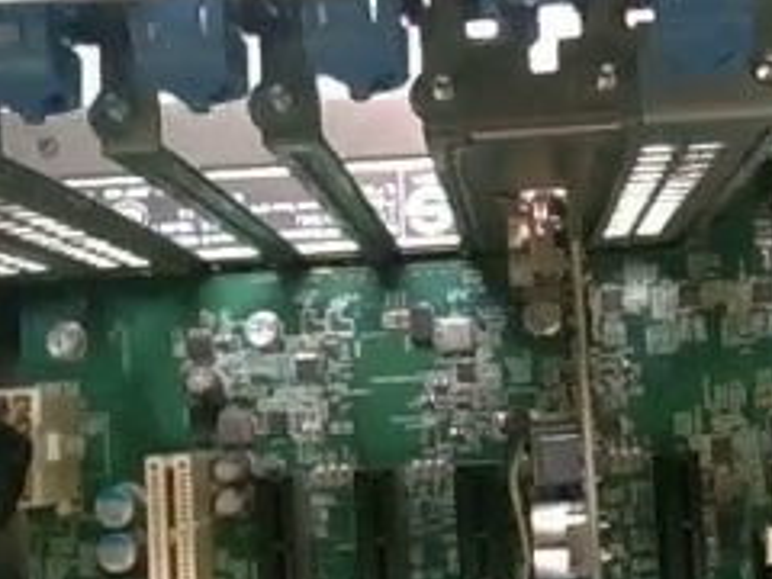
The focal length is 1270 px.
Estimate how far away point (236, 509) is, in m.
0.256
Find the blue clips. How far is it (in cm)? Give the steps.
Location: (156, 43)
Edges: (136, 61), (241, 46)
Span in pixels = √((241 - 136)² + (61 - 46)²) = 106 px
Actual span ≈ 1.2 cm
Depth = focal length × actual span / span in pixels = 1270 × 1.2 / 106 = 14.4 cm
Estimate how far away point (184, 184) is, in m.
0.183
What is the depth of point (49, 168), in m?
0.177
